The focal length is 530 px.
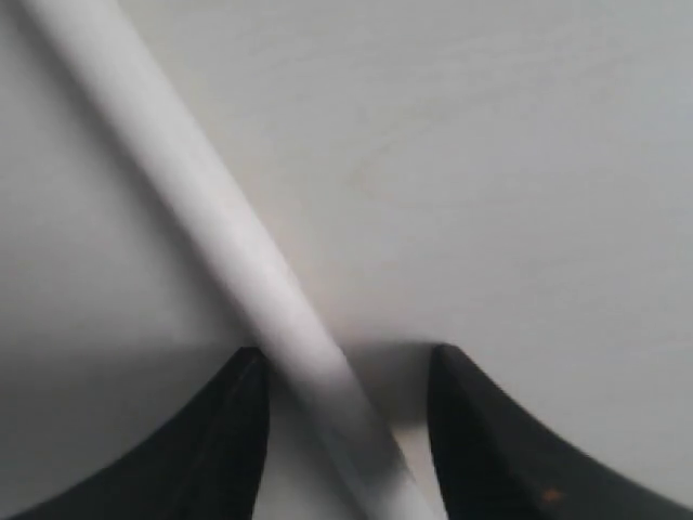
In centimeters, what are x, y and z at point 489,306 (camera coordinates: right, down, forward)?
(3.3, 1.5, 12.1)

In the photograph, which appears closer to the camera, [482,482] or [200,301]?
[482,482]

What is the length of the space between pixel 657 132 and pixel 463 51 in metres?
0.043

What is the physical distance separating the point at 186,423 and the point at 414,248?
59mm

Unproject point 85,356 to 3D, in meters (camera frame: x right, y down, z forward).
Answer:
(-0.062, 0.028, 0.128)

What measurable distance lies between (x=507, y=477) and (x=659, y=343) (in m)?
0.073

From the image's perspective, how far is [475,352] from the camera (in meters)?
0.125

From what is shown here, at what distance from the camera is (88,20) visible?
0.101m

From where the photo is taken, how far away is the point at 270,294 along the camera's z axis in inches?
4.53

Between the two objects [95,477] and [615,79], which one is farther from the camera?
[615,79]

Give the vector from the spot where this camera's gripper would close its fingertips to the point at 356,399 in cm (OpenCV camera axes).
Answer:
(0.1, 0.3, 0.2)

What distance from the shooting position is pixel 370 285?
120mm

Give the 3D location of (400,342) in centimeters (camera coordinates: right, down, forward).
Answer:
(1.3, 2.4, 12.4)

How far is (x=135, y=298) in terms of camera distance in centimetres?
12.4

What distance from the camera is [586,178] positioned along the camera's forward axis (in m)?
0.113

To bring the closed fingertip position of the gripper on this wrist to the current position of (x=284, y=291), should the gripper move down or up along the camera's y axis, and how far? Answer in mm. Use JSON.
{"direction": "up", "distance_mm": 22}

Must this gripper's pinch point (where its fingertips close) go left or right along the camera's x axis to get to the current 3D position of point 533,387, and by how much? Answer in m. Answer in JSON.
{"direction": "right", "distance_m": 0.043}

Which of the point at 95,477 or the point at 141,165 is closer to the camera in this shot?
the point at 95,477

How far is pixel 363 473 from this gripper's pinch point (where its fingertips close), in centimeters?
2.1

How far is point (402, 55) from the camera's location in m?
0.107

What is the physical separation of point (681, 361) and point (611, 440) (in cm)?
2.5

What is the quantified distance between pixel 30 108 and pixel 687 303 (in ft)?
0.484

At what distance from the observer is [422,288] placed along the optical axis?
0.395 feet

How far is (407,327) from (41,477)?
0.332 feet

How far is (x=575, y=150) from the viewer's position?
111 mm
